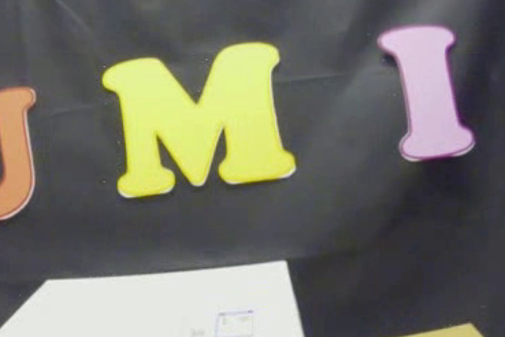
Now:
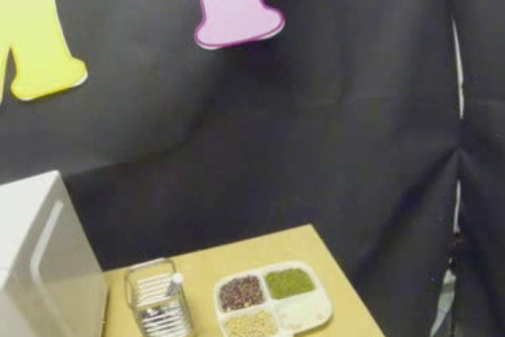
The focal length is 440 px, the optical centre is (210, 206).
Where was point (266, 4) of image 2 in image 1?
[461, 123]
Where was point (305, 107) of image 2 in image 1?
[477, 217]
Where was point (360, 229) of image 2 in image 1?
[500, 328]
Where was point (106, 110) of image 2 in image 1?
[306, 203]
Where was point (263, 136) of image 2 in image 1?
[440, 240]
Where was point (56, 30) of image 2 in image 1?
[271, 120]
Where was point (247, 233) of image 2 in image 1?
[419, 327]
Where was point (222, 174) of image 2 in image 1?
[400, 272]
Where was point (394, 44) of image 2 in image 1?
out of view
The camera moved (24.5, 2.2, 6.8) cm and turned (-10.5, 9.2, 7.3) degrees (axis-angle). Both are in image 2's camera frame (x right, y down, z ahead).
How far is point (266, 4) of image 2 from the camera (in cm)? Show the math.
In image 1: (461, 123)
Lens distortion: too large to triangulate
Depth by eye: about 75.1 cm
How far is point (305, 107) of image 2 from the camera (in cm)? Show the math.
In image 1: (477, 217)
Lens distortion: too large to triangulate
Depth by eye: about 84.4 cm
